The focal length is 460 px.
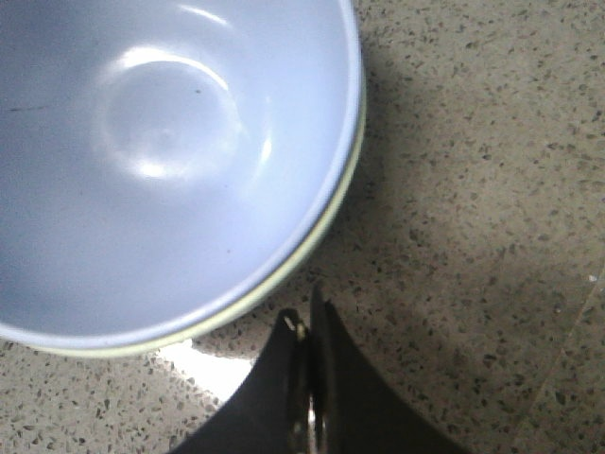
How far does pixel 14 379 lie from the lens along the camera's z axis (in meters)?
0.17

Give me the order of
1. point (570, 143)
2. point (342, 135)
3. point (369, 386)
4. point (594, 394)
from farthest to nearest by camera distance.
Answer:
point (570, 143) → point (594, 394) → point (342, 135) → point (369, 386)

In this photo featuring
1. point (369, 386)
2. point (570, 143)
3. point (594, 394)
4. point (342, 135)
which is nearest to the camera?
point (369, 386)

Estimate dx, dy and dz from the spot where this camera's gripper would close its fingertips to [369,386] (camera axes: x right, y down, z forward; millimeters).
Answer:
(9, -3, -38)

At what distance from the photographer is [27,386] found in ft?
0.57

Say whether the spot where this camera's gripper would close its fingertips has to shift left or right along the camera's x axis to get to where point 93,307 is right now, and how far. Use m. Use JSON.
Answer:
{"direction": "left", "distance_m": 0.058}

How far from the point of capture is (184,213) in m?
0.16

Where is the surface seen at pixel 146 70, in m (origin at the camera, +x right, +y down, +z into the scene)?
(-0.058, -0.055, 0.178)

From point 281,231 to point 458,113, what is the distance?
9.5 centimetres

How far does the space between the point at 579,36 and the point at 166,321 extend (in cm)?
18.0

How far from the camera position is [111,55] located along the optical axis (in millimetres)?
173

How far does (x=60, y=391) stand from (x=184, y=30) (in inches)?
5.42

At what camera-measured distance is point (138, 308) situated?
12.4 centimetres

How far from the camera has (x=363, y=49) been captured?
195mm

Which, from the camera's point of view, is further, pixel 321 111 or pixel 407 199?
pixel 407 199

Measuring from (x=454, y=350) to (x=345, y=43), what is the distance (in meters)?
0.10

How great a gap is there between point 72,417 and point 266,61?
14.2 centimetres

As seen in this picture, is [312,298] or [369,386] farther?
[312,298]

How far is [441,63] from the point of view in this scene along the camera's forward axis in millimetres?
185

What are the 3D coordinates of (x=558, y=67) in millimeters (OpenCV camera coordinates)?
(97, -56, 176)

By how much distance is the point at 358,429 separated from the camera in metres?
0.07

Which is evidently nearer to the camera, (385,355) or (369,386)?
(369,386)

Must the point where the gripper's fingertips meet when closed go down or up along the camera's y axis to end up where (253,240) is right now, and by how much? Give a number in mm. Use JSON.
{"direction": "up", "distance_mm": 25}

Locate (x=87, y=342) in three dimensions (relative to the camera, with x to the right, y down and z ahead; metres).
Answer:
(-0.049, 0.030, 0.110)

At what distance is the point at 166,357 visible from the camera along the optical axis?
16.7cm

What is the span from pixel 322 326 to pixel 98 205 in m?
0.10

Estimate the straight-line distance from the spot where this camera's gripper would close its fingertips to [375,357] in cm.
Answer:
4.7
